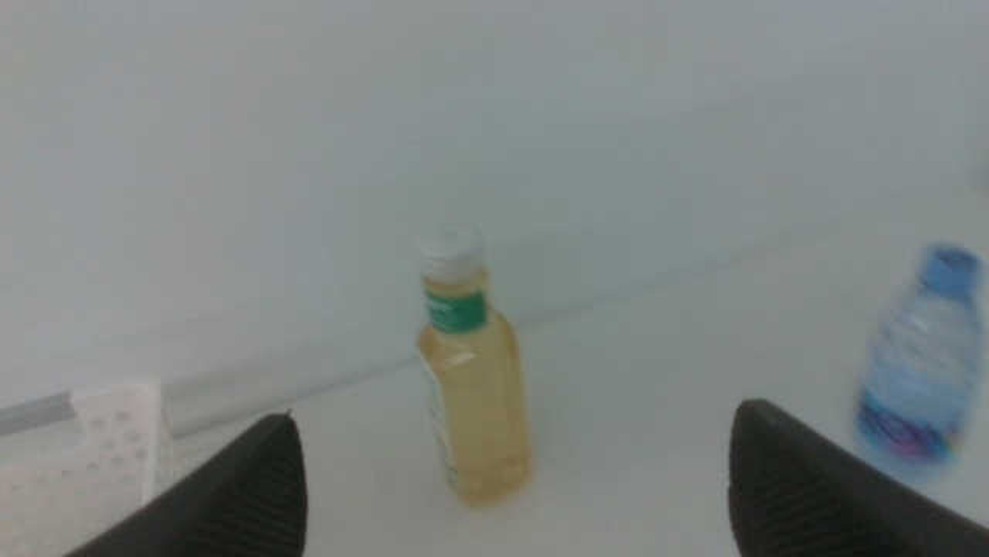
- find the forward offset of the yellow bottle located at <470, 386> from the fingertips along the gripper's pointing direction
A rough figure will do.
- Along where the gripper points, the separation between its tips and the yellow bottle located at <470, 386> is 28 centimetres.
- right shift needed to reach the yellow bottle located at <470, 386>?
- No.
